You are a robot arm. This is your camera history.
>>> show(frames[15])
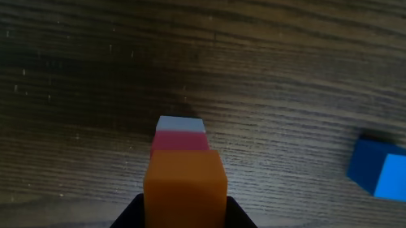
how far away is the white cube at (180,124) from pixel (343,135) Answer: The distance of pixel (343,135) from the white cube at (180,124) is about 10.4 cm.
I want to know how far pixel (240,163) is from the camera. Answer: The depth of pixel (240,163) is 17.0 cm.
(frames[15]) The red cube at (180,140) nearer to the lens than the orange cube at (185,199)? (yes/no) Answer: no
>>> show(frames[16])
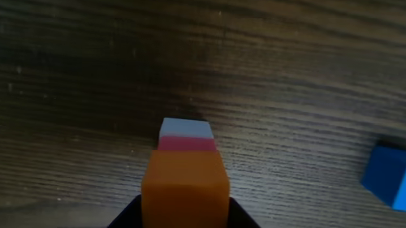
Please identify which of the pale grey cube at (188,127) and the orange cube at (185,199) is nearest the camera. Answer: Comparing the pale grey cube at (188,127) with the orange cube at (185,199), the nearer to the camera is the orange cube.
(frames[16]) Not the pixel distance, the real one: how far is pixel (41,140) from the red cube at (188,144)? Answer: Between pixel (41,140) and the red cube at (188,144), the distance is 9.5 cm.
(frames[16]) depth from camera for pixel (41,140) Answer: Pixel (41,140) lies at roughly 14.8 cm from the camera.
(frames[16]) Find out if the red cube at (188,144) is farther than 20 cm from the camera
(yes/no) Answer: no
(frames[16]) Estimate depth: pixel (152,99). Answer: The camera's distance to pixel (152,99) comes out to 14.7 cm.
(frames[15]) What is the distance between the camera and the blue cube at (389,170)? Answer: The range from the camera to the blue cube at (389,170) is 15.0 cm.
